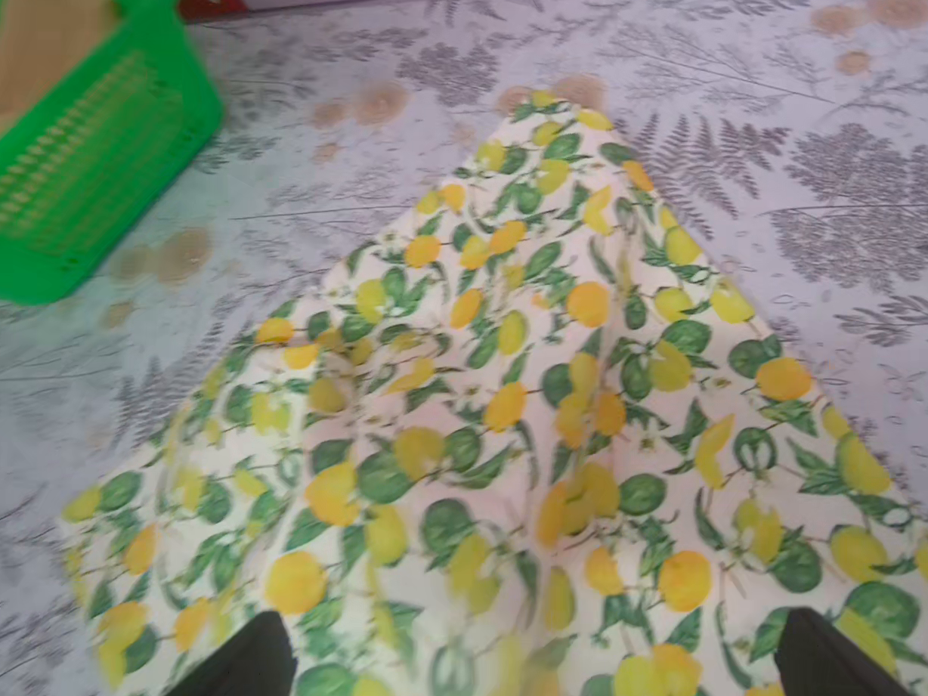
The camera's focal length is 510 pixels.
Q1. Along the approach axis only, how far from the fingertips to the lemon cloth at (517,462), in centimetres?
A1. 11.1 cm along the approach axis.

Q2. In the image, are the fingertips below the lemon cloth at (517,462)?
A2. Yes.

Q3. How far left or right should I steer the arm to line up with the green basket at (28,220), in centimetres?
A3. Just about 31.4 cm left.

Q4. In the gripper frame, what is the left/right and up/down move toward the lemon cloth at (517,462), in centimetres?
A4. It's 0.9 cm left and 4.7 cm down in the gripper's frame.

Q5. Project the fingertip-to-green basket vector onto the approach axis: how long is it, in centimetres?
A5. About 24.8 cm.

